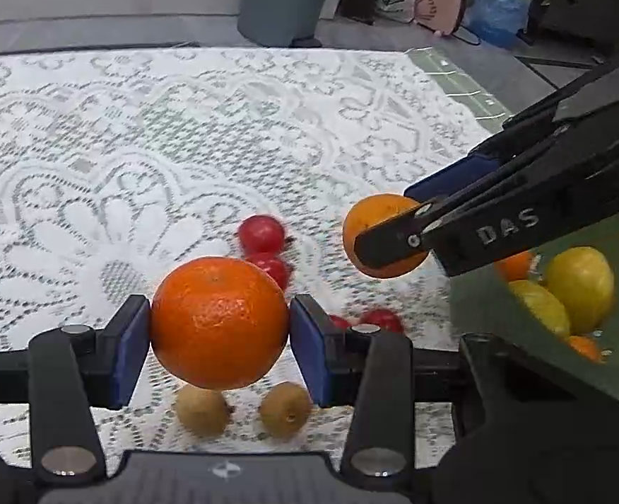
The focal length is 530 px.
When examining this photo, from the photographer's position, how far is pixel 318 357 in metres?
0.12

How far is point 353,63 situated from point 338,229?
302 mm

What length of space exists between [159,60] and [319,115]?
0.17 metres

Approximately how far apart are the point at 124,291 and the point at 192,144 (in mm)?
162

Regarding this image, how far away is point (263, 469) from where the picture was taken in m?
0.06

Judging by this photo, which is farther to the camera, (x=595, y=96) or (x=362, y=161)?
(x=362, y=161)

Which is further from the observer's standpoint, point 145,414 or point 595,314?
point 595,314

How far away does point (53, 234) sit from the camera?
301mm

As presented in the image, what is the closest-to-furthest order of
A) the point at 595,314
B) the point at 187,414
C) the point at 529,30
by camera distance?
1. the point at 187,414
2. the point at 595,314
3. the point at 529,30

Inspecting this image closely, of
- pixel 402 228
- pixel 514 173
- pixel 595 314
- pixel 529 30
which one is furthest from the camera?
pixel 529 30

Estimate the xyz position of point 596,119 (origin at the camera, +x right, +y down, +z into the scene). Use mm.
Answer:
(101, -41, 160)

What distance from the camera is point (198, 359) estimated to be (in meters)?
0.14

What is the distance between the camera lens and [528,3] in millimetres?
2150

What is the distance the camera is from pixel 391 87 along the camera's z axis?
58.7 centimetres

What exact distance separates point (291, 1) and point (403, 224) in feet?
4.69

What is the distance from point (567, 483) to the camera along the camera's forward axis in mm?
58

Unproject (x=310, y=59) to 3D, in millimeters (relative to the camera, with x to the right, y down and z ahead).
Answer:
(5, -220, 579)

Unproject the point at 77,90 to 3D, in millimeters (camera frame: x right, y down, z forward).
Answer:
(-202, -140, 414)

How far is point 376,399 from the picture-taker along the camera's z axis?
0.08 metres

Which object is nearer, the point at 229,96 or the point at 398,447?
the point at 398,447

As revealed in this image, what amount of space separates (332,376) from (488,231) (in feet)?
0.28

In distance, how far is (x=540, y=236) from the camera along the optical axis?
156mm

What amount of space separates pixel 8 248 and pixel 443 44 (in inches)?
82.44
